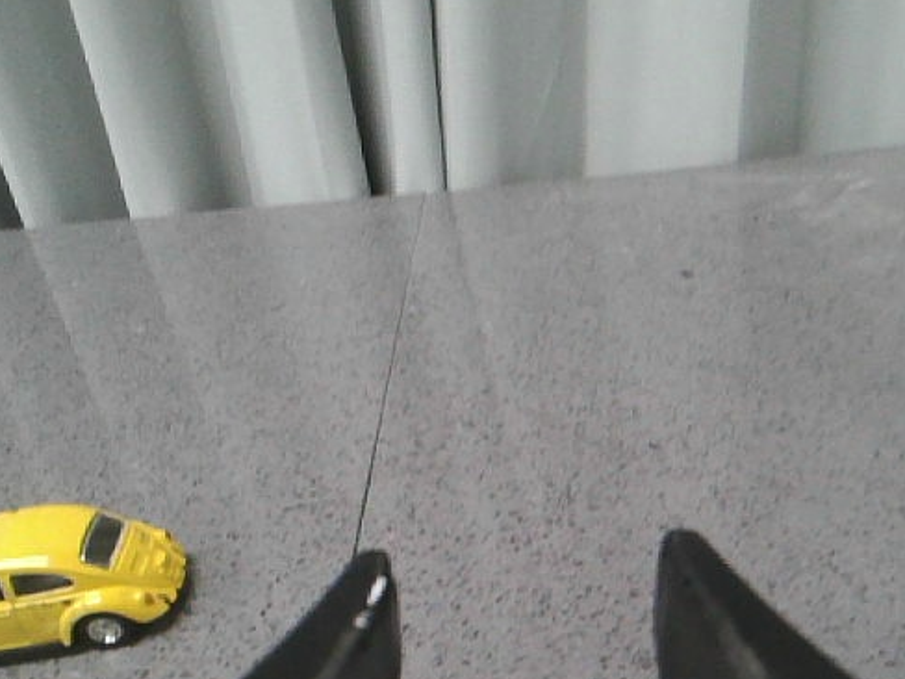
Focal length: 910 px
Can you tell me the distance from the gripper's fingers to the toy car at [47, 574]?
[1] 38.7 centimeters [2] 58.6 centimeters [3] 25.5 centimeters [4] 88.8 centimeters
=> 3
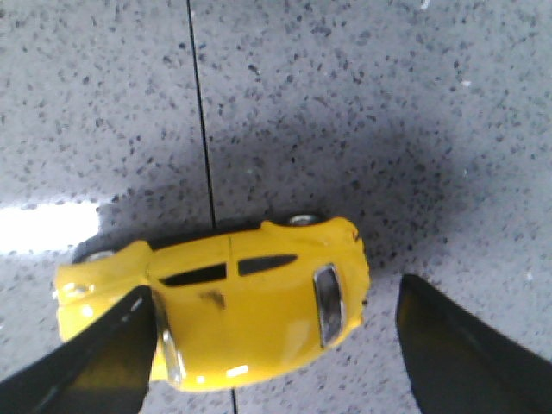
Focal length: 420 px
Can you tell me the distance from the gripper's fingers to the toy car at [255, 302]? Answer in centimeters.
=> 0.9 centimeters
